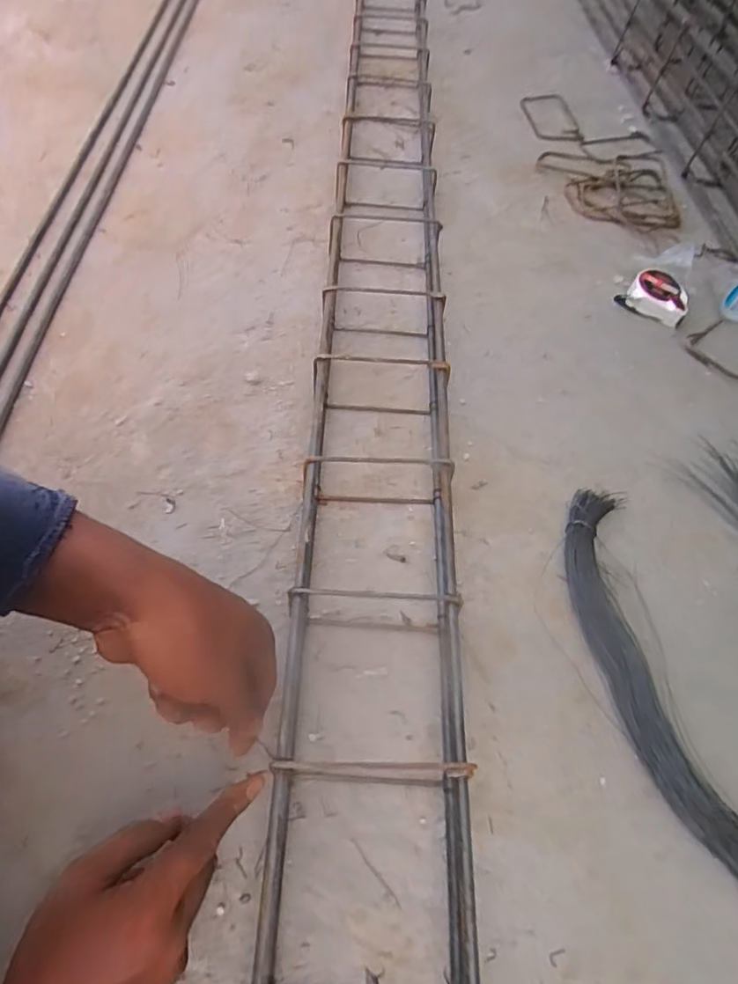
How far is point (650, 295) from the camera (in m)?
0.76
